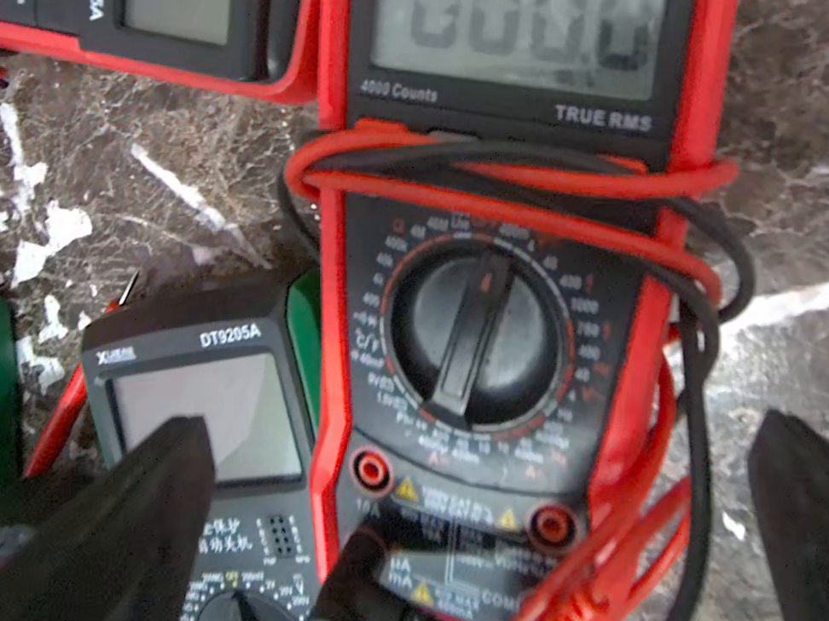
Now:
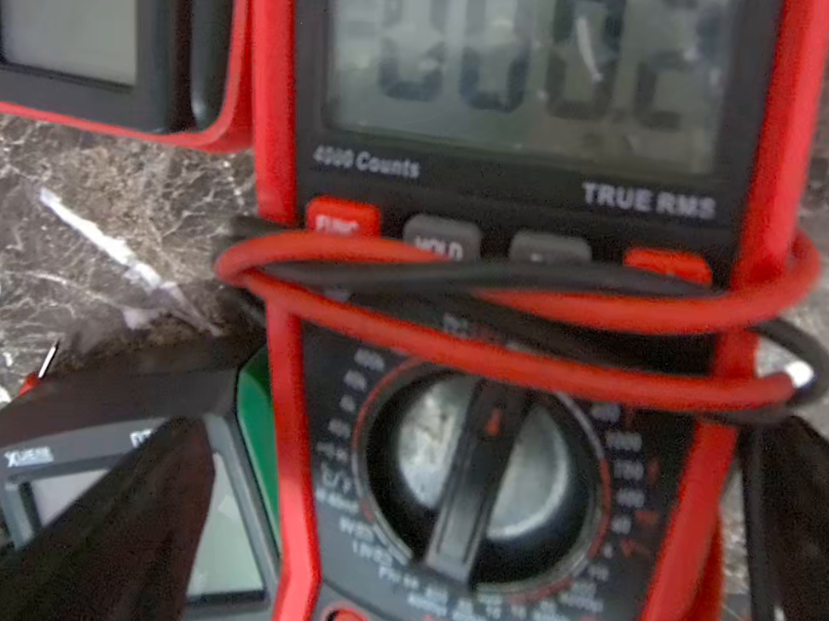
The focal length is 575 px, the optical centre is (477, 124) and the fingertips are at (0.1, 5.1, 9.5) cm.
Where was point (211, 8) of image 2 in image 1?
out of view
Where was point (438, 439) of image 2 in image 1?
[444, 310]
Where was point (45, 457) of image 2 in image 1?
[129, 355]
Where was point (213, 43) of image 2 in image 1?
[286, 11]
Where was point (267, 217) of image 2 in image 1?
[327, 129]
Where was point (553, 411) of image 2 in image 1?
[531, 281]
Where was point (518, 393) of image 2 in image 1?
[504, 266]
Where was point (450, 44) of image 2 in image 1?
[463, 5]
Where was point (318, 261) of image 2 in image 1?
[364, 149]
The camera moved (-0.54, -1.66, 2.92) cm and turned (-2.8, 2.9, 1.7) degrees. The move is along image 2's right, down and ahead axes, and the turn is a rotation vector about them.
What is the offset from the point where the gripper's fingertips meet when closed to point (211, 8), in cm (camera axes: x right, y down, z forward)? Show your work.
Match in image 1: out of view, so can't triangulate
Estimated depth ≈ 10.8 cm
Right of the camera ≈ -5.0 cm
Down from the camera ≈ -2.0 cm
From the fingertips = (right, down, depth) - fingertips = (-5.0, -2.0, 10.8) - (0.1, 5.1, 9.5) = (-5.1, -7.1, 1.3) cm
Would closing now pinch that exact spot? no
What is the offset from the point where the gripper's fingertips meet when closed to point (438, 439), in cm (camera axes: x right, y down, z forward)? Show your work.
Match in image 1: (444, 310)
Lens distortion: small
Without the rotation = (444, 310) rotated by (2.8, -2.9, -1.7) degrees = (420, 281)
Parallax in y = 281 - 439 = -158 px
Pixels from centre = 281 - 124 = 157 px
Depth = (focal length * move down - pixels from centre * move ahead) / parallax = (575 * (-1.66) - 157 * 2.92) / (-158) = (-954.5 - 458.44) / (-158) = -1412.94 / (-158) = 8.9 cm
Right of the camera ≈ -0.6 cm
Down from the camera ≈ 4.6 cm
From the fingertips = (right, down, depth) - fingertips = (-0.6, 4.6, 8.9) - (0.1, 5.1, 9.5) = (-0.7, -0.5, -0.6) cm
Would closing now pinch that exact spot? yes
